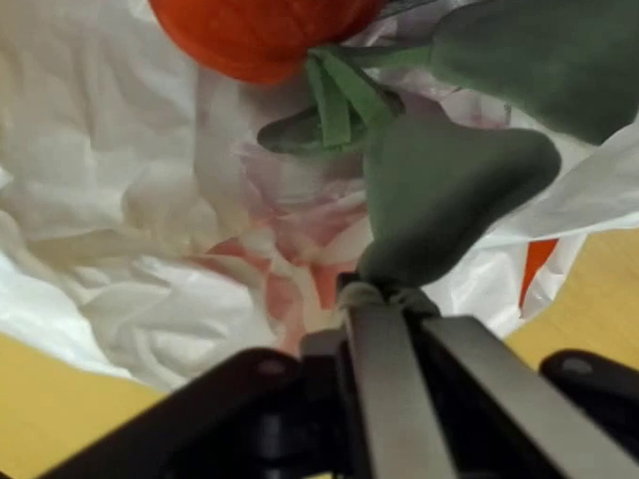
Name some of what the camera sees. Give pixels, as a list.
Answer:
- green soft toy (436, 182)
- plastic bag (41, 60)

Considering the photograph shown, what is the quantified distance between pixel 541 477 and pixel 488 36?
0.576ft

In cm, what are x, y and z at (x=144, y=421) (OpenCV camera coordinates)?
(-2.6, 2.7, 10.2)

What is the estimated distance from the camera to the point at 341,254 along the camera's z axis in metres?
0.332

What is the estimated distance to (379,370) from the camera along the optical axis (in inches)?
4.54

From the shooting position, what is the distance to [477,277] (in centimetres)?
28.0

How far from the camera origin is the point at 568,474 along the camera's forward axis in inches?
3.56

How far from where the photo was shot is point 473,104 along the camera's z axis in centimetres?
28.5

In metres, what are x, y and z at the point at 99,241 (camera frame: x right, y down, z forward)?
(-0.084, 0.001, 0.255)

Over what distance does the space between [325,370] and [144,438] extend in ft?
0.135

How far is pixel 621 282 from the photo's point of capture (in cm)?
36.5

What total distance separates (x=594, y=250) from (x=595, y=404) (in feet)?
0.831

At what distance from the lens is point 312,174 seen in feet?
1.083

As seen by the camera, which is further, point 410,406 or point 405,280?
point 405,280

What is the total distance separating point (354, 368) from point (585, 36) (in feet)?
0.549

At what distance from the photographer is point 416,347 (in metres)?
0.144

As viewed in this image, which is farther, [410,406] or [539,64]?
[539,64]

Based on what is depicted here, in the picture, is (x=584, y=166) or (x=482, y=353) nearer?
(x=482, y=353)
